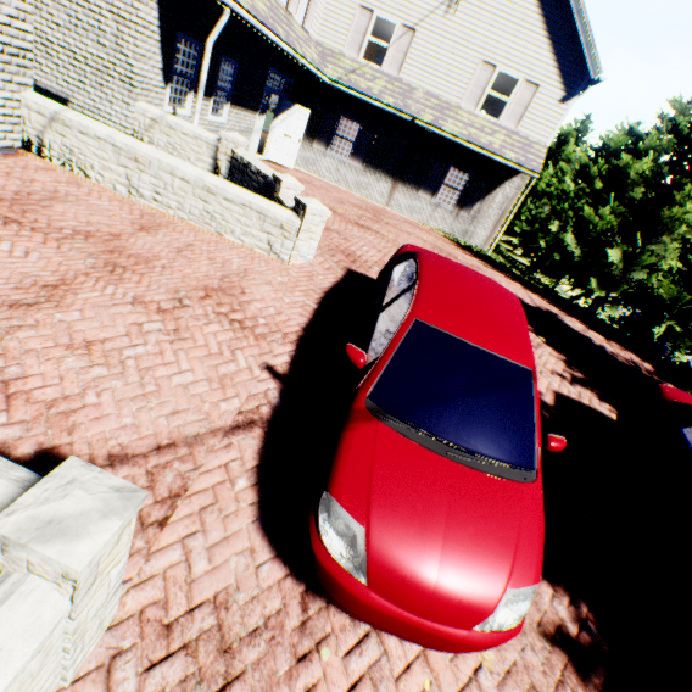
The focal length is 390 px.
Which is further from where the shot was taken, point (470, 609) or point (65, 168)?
point (65, 168)

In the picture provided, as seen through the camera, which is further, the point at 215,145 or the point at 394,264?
the point at 215,145

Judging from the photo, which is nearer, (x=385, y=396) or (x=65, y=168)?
(x=385, y=396)

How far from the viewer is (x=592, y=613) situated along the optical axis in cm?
380

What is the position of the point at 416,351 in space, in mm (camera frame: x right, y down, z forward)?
(630, 52, 3545)

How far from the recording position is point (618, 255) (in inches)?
698

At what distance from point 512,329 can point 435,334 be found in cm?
96

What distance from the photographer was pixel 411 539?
2689 mm

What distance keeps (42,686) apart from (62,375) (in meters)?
2.32

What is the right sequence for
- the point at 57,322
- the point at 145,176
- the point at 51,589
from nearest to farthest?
the point at 51,589, the point at 57,322, the point at 145,176

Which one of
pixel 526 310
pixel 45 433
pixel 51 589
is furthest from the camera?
pixel 526 310

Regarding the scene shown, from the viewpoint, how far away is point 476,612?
2.62m

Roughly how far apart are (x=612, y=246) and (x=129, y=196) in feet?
65.8

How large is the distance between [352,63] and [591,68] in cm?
852

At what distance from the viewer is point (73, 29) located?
7.76 meters

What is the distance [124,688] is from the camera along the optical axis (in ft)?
7.55

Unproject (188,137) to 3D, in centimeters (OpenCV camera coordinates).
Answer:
(-337, -445, 829)

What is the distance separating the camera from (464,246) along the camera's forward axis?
1534 cm

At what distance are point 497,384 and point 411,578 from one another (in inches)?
71.7

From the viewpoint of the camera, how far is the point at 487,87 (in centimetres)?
1505

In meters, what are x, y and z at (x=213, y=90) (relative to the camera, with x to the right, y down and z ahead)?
(-3.59, -6.90, 10.55)

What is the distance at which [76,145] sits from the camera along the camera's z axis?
6125 millimetres

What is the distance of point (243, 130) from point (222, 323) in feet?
36.2
